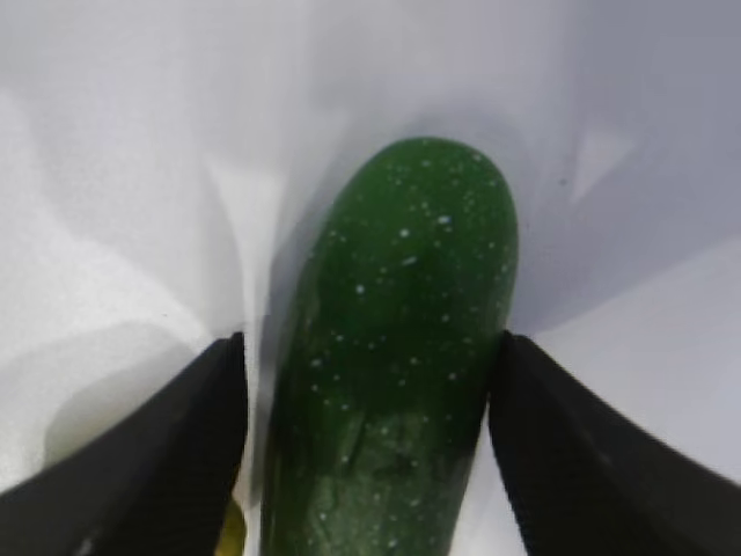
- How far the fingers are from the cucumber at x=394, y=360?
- That's about 27mm.
